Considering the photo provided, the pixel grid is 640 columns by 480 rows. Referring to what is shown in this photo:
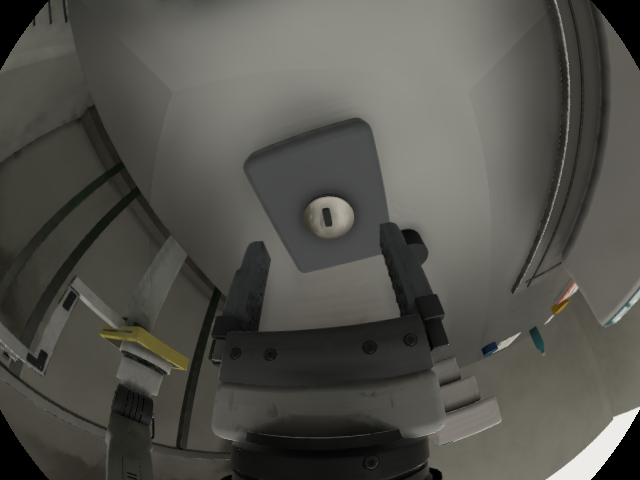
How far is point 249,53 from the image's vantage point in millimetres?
175

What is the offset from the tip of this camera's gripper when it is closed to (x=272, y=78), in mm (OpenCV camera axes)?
(-56, -187, 68)

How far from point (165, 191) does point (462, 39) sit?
0.482 metres

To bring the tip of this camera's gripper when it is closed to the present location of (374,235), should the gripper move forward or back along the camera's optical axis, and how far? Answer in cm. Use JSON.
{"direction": "forward", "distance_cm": 13.3}

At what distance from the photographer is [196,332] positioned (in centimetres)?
148.4

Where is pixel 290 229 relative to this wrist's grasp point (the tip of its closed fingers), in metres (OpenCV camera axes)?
(-0.036, -0.014, 0.125)

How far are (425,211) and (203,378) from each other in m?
1.913

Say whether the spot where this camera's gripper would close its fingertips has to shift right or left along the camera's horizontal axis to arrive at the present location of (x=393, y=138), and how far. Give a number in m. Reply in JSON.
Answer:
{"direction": "right", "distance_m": 0.093}

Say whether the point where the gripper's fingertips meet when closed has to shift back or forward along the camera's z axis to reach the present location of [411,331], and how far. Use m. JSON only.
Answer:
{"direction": "back", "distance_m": 0.070}

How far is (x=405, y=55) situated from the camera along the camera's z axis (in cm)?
17.7

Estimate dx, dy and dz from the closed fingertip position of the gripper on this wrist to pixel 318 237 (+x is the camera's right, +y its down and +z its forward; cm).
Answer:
(-0.3, -0.4, 12.2)

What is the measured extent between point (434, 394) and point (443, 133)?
0.303m

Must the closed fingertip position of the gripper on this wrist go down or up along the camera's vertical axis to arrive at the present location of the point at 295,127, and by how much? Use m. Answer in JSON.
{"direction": "up", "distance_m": 0.138}

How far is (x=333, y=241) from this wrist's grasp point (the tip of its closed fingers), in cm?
13.9

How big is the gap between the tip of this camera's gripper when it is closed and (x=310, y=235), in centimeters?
13.2

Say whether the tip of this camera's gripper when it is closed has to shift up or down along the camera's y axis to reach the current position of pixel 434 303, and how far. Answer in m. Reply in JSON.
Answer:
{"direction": "down", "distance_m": 0.023}

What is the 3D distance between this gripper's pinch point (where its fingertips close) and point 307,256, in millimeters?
156

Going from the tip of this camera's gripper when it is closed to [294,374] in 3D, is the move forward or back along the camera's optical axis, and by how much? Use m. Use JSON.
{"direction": "back", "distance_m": 0.074}

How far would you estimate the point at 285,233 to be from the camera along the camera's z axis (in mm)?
259

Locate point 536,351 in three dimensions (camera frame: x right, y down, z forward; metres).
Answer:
(3.062, 1.577, 1.685)
